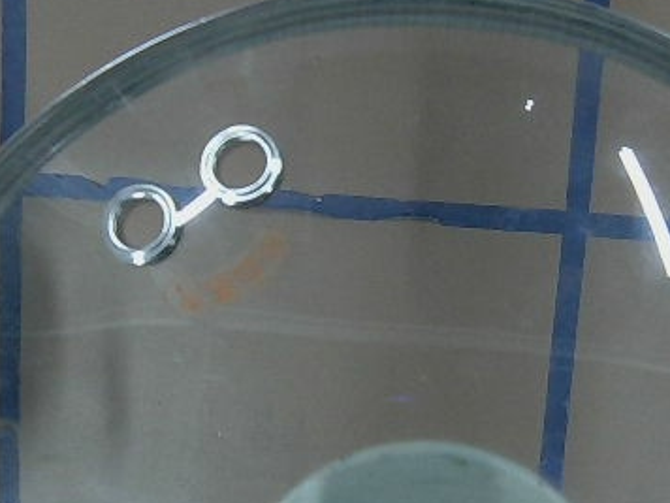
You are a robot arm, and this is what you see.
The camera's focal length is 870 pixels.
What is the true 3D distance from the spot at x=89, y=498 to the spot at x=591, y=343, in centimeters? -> 22.2
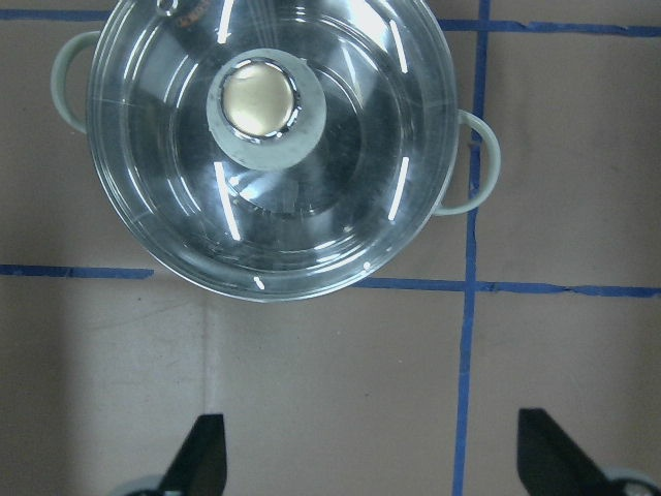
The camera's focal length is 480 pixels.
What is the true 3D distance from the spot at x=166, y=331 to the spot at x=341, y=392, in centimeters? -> 18.1
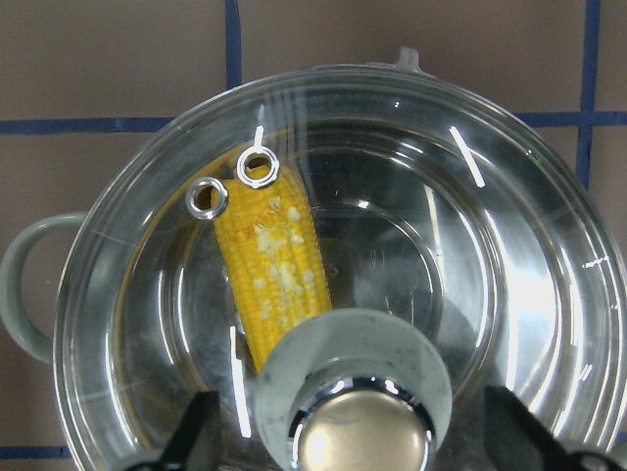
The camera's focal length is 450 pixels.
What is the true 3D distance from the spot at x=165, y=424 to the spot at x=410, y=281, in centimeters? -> 16.9
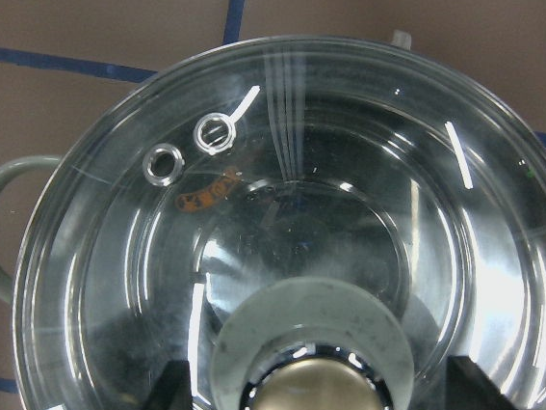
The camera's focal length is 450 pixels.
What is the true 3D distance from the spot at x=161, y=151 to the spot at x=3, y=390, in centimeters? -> 26.7
